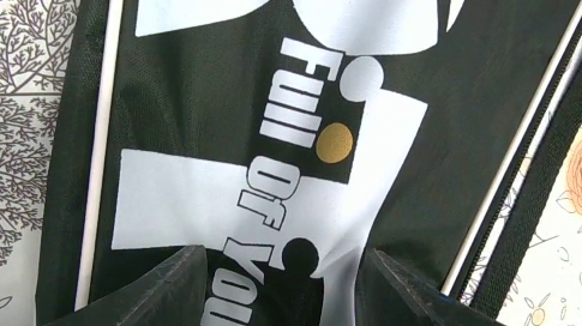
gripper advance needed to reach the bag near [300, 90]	3.4 centimetres
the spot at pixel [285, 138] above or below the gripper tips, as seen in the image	above
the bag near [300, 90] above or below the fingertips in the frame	above
